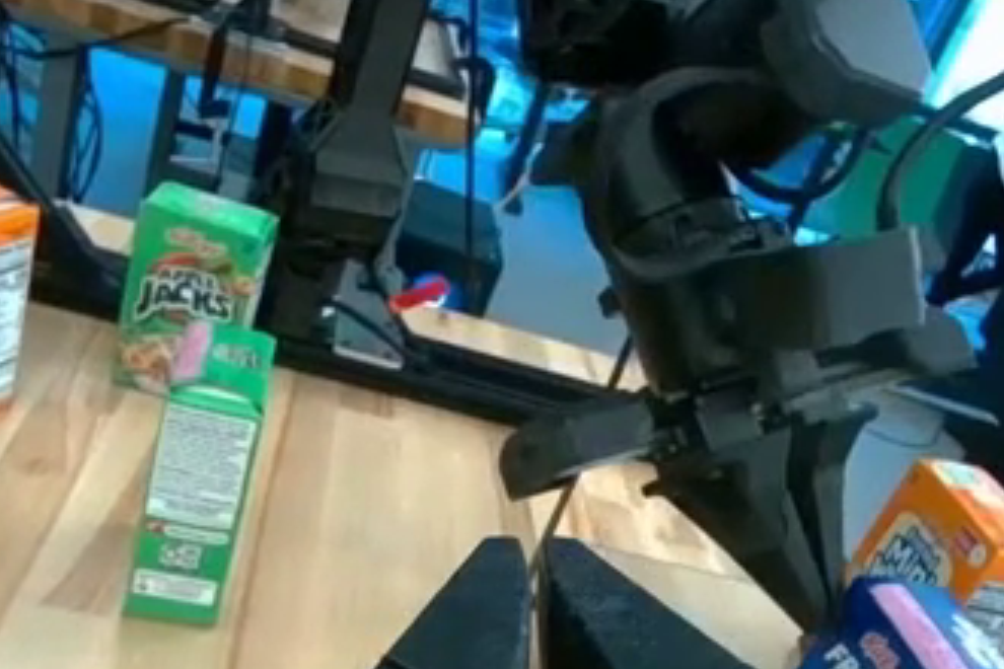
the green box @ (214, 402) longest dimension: 134 mm
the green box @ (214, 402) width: 38 mm
